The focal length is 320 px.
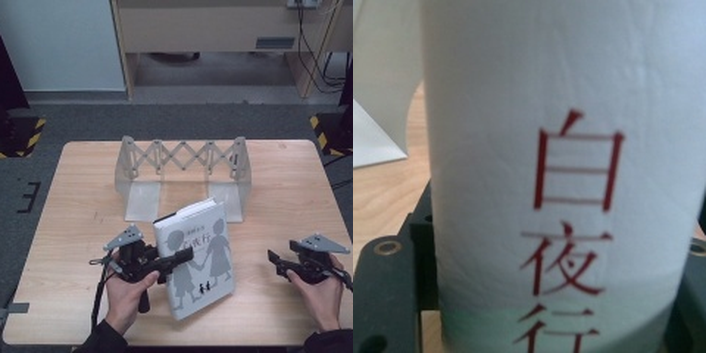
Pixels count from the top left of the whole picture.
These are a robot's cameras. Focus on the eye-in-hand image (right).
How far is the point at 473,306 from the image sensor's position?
6.3 cm

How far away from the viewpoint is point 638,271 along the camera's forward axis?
2.35 inches

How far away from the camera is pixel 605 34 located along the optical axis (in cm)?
4.3

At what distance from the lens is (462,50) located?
4.4 cm

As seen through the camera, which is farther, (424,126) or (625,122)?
(424,126)

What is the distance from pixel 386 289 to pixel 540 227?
3.5cm

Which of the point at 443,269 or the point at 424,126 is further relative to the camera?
the point at 424,126

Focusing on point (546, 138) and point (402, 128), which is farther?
point (402, 128)

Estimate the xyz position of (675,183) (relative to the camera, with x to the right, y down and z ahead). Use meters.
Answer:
(0.023, 0.001, 0.054)

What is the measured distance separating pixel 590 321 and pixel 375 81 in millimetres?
323

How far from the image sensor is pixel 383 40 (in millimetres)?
293

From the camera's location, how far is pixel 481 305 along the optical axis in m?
0.062

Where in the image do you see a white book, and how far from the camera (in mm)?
(572,148), 49 mm

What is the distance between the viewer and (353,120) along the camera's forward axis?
0.304 m

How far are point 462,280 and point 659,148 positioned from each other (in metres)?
0.042

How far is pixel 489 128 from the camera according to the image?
48 mm

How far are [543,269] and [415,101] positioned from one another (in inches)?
16.40

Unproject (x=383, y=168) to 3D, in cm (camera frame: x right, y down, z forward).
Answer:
(-13.8, -0.8, 28.6)
